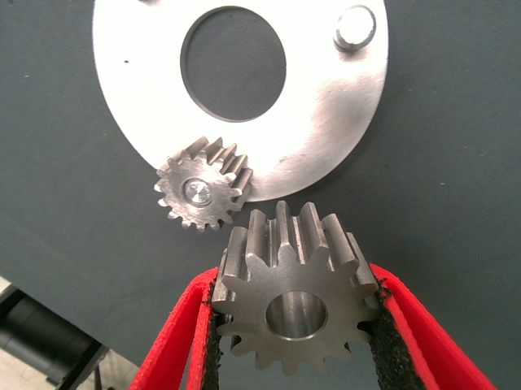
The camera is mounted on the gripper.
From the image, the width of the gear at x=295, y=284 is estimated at 4.0 cm.
